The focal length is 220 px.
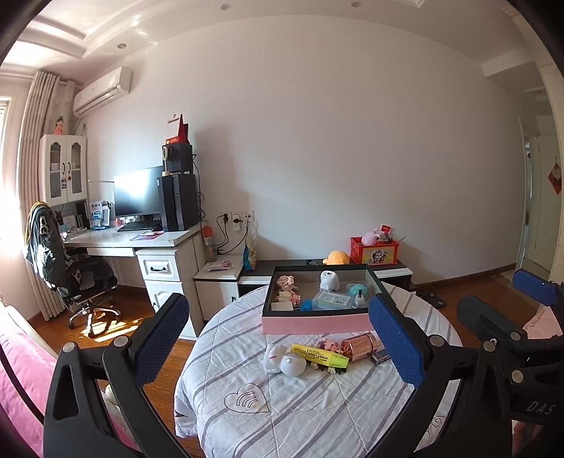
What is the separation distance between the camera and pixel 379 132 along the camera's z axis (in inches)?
56.70

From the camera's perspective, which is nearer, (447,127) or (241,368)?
(241,368)

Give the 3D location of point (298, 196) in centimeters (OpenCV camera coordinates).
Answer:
(16.2, -26.2, 157.7)

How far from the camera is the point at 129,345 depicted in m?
0.06

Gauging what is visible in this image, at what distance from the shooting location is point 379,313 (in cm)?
9.4

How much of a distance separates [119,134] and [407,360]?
2334 millimetres

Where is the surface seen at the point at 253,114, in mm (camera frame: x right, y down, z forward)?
(-176, -883, 1461)

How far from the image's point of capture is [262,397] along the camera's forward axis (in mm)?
259

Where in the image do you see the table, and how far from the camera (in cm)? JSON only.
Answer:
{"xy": [317, 404], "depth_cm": 23.9}

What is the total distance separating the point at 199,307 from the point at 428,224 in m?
1.96

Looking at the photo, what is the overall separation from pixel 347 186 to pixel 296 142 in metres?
0.50

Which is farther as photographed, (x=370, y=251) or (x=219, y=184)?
(x=219, y=184)

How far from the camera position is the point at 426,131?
1.40 meters

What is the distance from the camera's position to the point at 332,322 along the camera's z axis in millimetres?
401

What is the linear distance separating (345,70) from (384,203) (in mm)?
1147

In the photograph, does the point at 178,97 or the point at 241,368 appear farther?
the point at 178,97

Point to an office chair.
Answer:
(71, 267)

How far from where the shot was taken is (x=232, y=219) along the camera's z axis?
5.337 feet

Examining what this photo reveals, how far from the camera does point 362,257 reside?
1.44m
